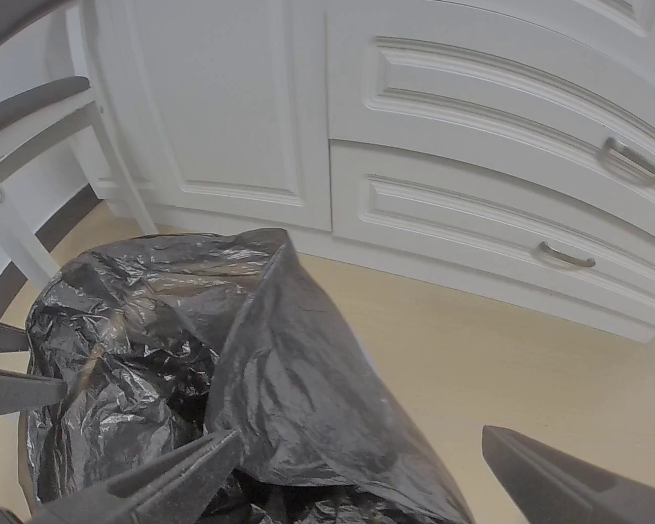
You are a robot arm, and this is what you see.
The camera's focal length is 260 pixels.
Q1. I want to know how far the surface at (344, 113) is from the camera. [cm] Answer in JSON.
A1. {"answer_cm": 32.5}

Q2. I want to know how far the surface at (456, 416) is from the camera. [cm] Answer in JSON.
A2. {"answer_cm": 32.1}

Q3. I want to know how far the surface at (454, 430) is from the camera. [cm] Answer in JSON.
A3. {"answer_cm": 30.7}

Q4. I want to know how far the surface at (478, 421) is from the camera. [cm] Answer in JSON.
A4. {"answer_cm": 31.0}

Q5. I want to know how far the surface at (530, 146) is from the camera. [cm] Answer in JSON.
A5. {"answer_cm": 25.4}

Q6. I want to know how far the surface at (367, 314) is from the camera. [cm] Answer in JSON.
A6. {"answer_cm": 46.3}

